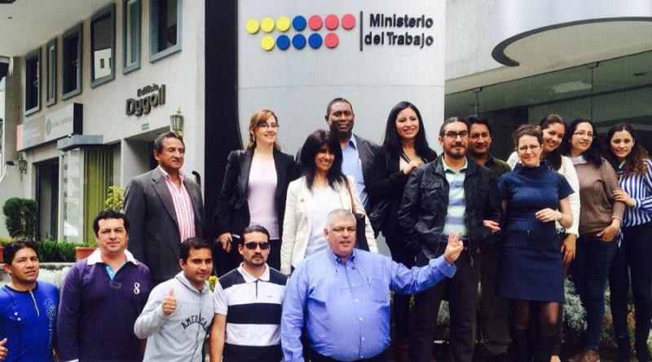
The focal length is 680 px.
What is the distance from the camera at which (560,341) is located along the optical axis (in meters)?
5.49

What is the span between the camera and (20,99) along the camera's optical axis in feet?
79.6

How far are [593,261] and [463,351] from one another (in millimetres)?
1512

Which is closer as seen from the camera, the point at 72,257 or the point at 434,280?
the point at 434,280

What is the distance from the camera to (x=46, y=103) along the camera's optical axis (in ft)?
69.9

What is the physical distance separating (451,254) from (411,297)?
2016mm

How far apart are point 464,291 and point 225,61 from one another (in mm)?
5382

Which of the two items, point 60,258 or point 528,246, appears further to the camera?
point 60,258

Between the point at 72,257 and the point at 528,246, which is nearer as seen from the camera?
the point at 528,246

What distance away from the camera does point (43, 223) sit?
23.5 meters

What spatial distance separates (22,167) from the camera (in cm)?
2389

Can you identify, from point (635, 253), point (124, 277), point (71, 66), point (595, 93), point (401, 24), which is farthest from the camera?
point (71, 66)

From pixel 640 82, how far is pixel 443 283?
714 centimetres

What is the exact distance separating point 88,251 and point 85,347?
331 inches

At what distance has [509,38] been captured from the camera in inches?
362

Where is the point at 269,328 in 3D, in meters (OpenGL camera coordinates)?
(-0.38, -1.00, -4.62)

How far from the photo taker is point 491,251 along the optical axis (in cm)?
563

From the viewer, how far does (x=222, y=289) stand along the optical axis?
4.63 metres

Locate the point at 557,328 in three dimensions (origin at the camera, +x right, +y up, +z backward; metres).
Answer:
(1.78, -1.14, -5.22)

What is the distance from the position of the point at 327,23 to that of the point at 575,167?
12.7 feet

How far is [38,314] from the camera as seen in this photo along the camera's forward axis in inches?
172

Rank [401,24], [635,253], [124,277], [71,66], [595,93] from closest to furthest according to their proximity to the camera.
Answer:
[124,277]
[635,253]
[401,24]
[595,93]
[71,66]

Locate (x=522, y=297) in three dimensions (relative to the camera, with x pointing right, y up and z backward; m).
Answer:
(1.48, -0.88, -5.13)
